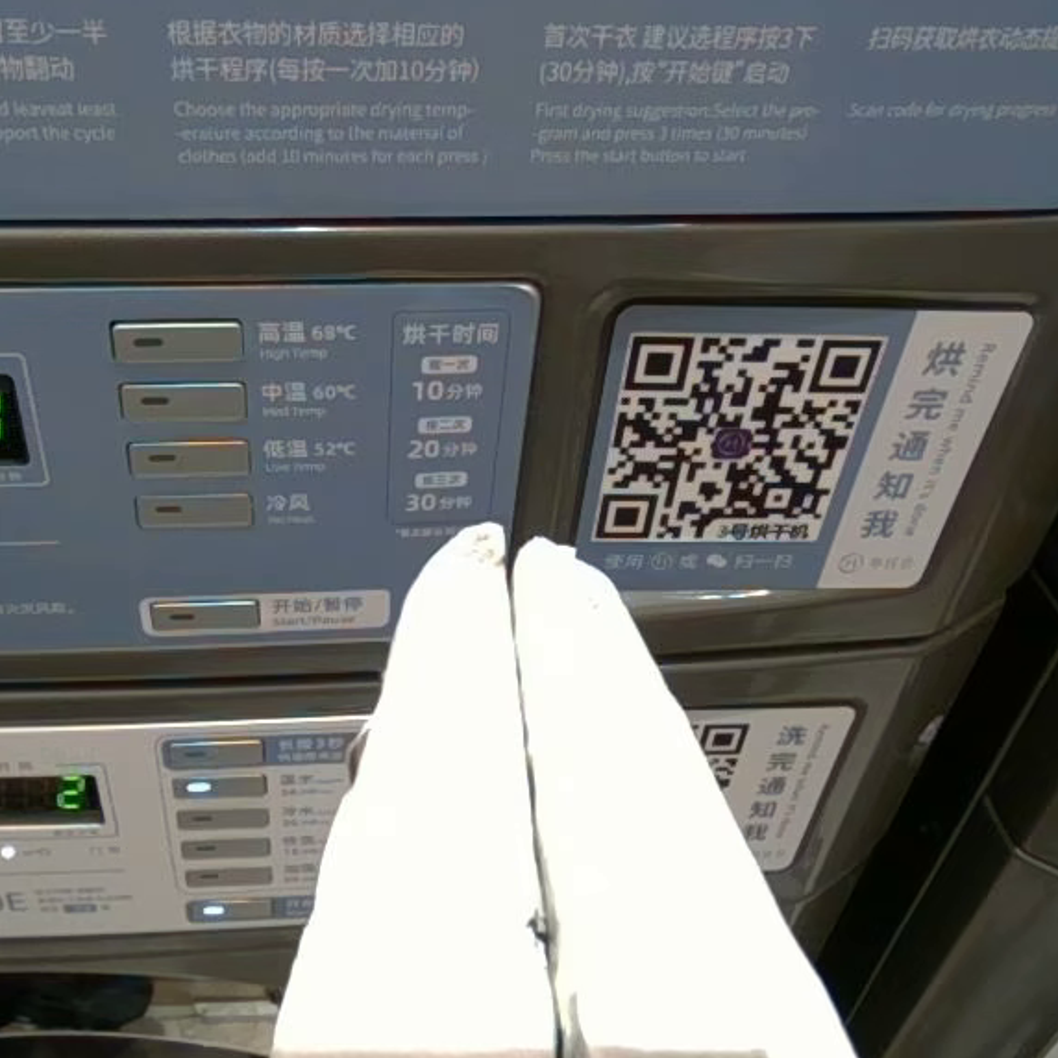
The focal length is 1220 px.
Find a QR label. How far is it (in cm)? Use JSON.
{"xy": [737, 418], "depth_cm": 29.3}
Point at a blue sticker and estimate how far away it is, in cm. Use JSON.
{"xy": [71, 100], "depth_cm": 22.3}
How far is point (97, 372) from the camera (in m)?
0.262
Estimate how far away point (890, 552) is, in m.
0.330
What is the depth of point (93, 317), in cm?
25.3
